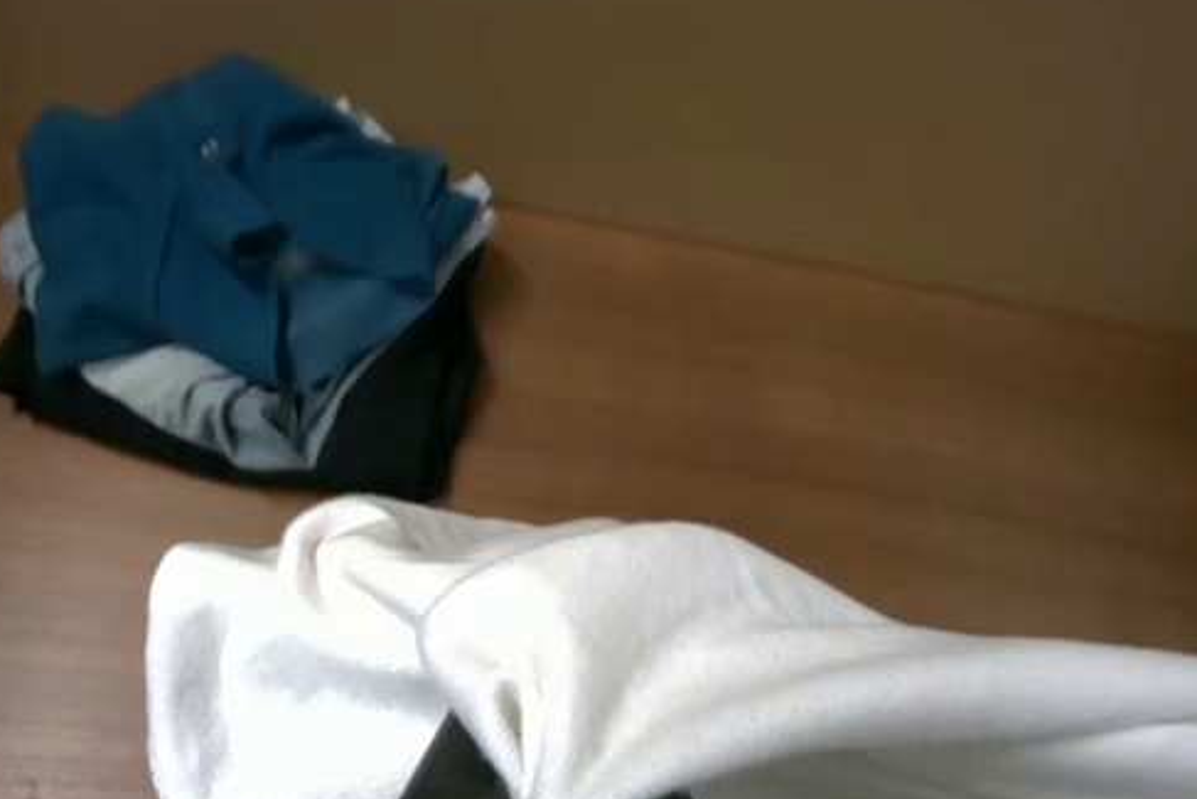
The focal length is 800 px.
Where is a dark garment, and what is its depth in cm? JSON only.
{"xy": [244, 227], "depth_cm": 46.5}
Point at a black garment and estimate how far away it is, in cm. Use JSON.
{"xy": [387, 456], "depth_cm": 48.6}
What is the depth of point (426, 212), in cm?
52.1
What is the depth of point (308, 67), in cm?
59.0
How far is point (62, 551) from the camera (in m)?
0.454
